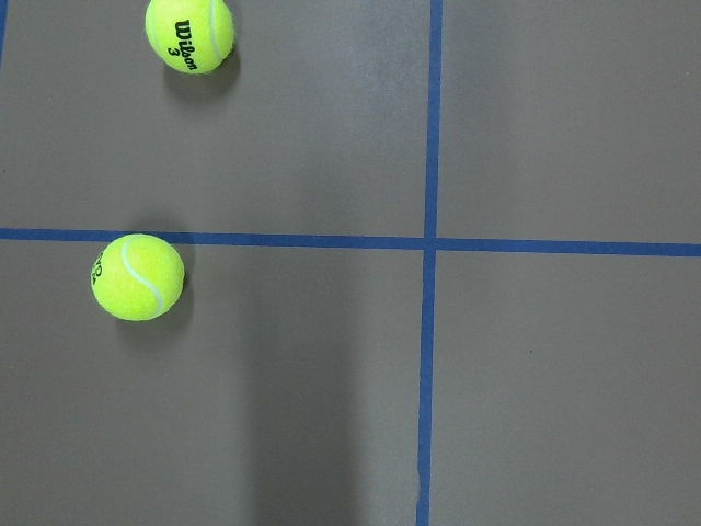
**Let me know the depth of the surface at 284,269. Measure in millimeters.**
About 424 millimeters.

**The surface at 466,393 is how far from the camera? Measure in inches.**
About 15.9 inches.

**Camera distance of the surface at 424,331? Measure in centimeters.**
About 41.0 centimeters.

